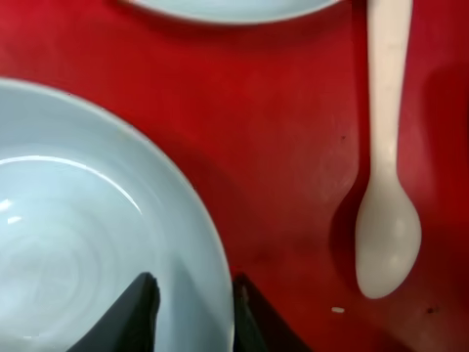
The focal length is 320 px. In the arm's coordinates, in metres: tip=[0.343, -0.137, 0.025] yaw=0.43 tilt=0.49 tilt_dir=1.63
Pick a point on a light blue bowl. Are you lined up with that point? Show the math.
Light blue bowl: at (29, 225)
Going straight down, the gripper lands at: (185, 274)
Gap right in the picture ≈ -0.053 m
Gap up in the picture ≈ 0.017 m
Picture right, in the arm's axes = (cos(yaw), sin(yaw)) = (cos(0.43), sin(0.43)) = (0.909, 0.417)
Picture up, in the arm's axes = (-sin(yaw), cos(yaw)) = (-0.417, 0.909)
Move = gap right × picture right + gap up × picture up = -0.053 × (0.909, 0.417) + 0.017 × (-0.417, 0.909) = (-0.055, -0.007) m
Target = tip + move = (0.343, -0.137) + (-0.055, -0.007) = (0.288, -0.144) m
Distance to move = √((-0.055)² + (-0.007)²) = 0.055 m
Lined up (within 0.02 m)? 0.055 ≥ 0.02, so no
